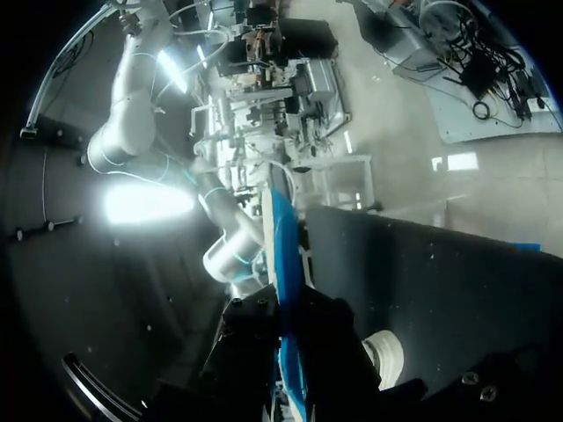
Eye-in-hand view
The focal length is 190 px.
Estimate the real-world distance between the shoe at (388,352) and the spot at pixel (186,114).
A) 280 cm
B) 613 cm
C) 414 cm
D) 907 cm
B
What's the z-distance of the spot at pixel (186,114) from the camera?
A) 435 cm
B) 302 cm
A
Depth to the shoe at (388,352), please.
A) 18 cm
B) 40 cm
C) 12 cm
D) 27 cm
A
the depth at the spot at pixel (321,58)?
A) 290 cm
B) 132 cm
B
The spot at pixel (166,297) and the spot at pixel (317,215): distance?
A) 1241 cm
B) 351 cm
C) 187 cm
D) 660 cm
B
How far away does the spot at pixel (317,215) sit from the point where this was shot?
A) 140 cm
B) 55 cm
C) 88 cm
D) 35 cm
B
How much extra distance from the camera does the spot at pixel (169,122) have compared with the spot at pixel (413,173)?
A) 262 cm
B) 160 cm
A
